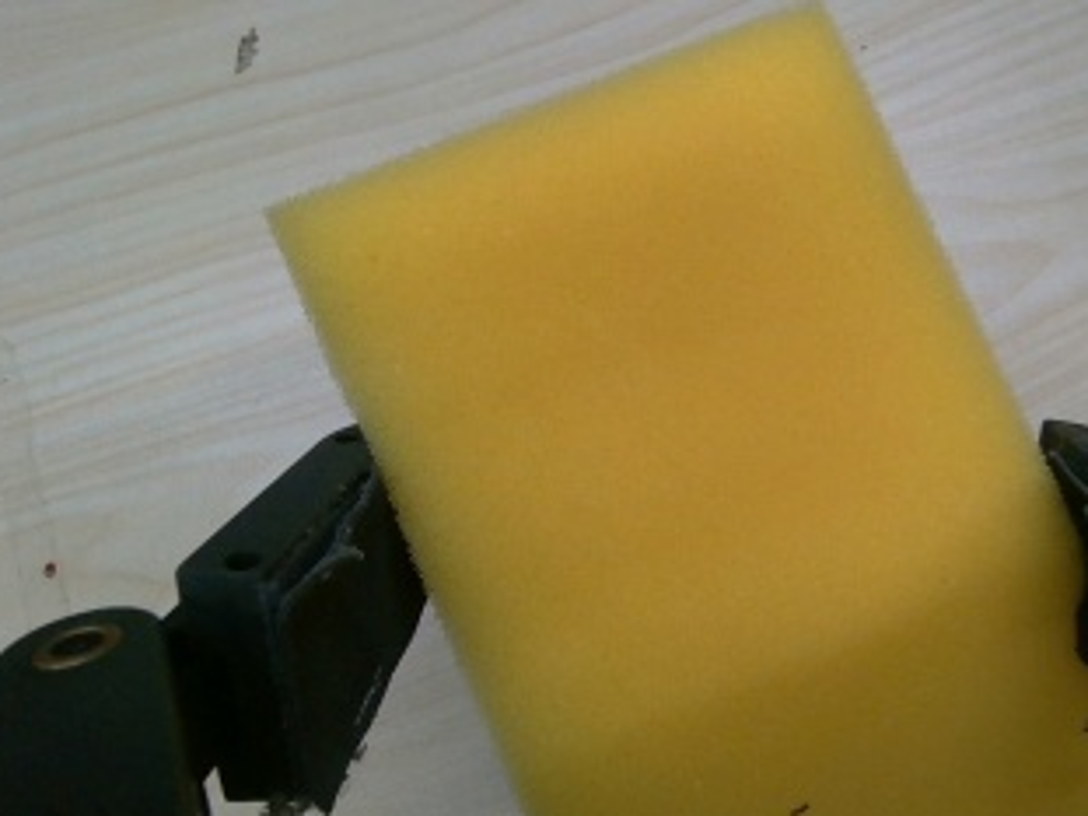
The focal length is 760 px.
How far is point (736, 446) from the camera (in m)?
0.079
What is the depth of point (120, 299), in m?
0.199
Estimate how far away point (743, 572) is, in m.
0.078
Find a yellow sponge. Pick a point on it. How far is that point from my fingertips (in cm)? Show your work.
Where the fingertips would meet: at (726, 471), depth ≈ 11.4 cm
Yellow sponge: at (725, 499), depth ≈ 7.8 cm
Forward = object depth - fingertip depth = 7.8 - 11.4 = -3.6 cm
Right of the fingertips ≈ -0.3 cm
Down from the fingertips ≈ 0.1 cm
Total distance = sqrt(forward^2 + right^2 + down^2) = sqrt((-3.6)^2 + (-0.3)^2 + 0.1^2) = 3.6 cm
